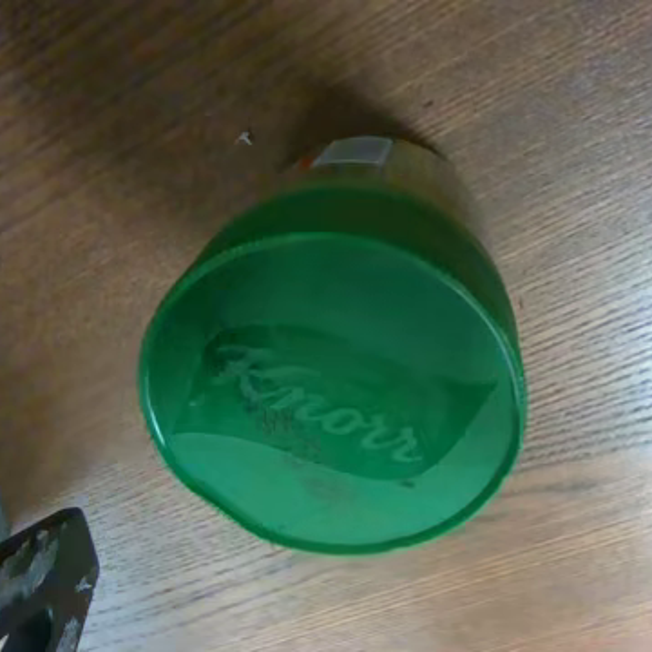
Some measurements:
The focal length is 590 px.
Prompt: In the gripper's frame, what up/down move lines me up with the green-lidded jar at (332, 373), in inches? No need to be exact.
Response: 1 up

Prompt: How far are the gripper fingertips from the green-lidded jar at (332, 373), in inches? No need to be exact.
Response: 1

